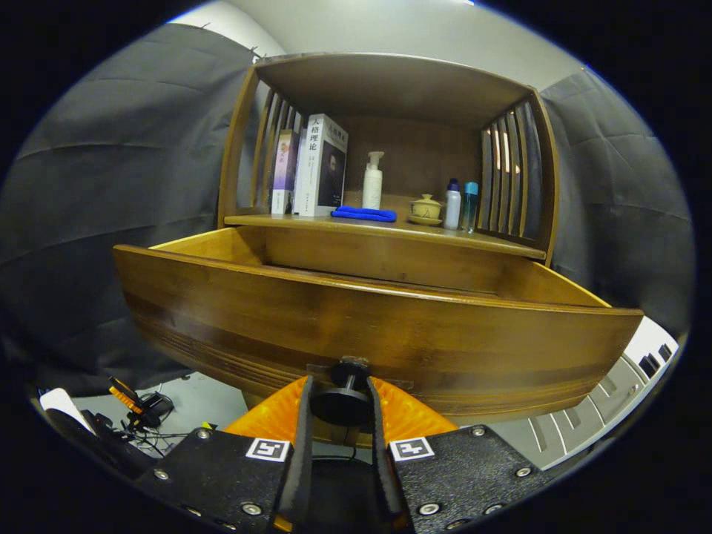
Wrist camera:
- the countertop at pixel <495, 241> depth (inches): 13.0
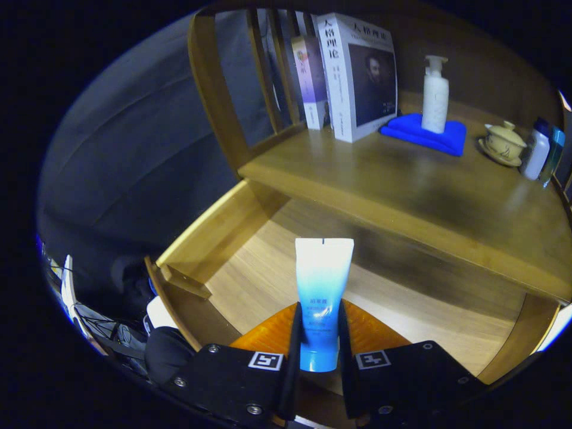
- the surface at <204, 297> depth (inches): 9.9
